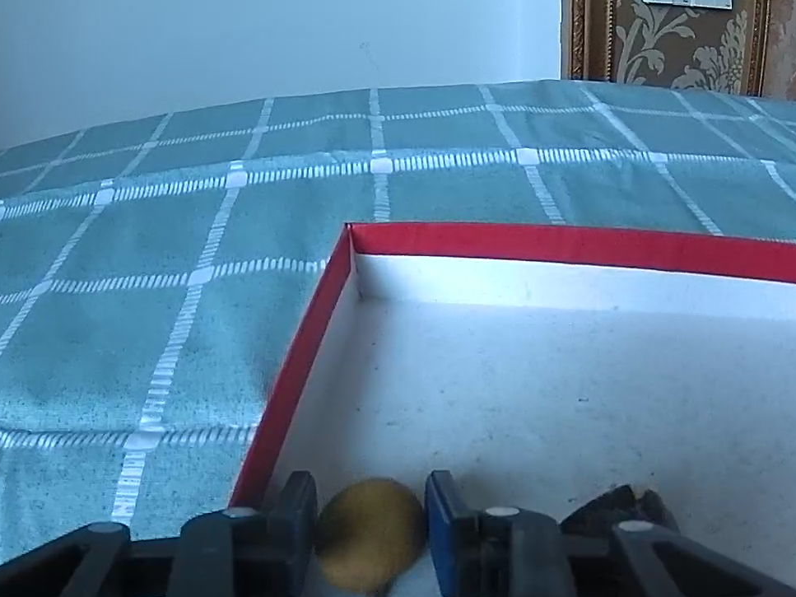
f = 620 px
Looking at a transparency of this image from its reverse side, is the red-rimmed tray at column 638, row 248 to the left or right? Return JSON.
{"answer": "left"}
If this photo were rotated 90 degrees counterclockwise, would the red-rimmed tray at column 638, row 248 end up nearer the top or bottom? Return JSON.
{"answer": "top"}
